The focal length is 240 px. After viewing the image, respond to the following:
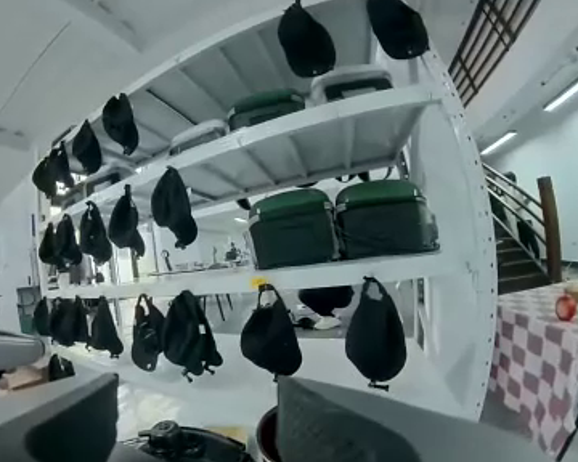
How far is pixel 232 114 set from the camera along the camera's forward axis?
35.22 inches

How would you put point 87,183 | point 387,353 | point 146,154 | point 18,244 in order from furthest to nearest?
1. point 18,244
2. point 146,154
3. point 87,183
4. point 387,353

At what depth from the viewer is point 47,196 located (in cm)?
90.2

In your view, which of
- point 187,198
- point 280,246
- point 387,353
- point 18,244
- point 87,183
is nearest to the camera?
point 387,353

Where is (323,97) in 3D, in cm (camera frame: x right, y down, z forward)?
(13.8, -45.4, 83.0)

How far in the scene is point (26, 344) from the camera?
0.392ft

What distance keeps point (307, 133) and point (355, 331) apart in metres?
0.592

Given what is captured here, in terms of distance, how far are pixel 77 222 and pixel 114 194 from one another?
349 mm

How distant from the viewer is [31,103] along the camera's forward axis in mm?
1364

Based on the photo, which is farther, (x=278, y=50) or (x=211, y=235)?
(x=211, y=235)

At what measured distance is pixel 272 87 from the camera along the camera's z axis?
44.22 inches

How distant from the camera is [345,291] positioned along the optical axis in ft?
7.998

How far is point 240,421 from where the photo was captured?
530 millimetres

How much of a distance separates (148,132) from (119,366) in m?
1.254

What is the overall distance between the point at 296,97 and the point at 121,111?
2.162 ft

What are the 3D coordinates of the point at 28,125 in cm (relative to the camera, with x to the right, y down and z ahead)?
(-270.3, -135.0, 158.2)

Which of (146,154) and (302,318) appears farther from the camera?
(302,318)

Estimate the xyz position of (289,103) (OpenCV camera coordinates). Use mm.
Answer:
(24, -460, 870)

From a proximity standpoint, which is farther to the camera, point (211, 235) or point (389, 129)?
point (211, 235)

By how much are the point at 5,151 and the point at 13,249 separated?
1.954 meters

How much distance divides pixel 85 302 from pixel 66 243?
12.11 inches

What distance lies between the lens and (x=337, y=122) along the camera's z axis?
672 millimetres

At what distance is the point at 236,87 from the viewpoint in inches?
41.58
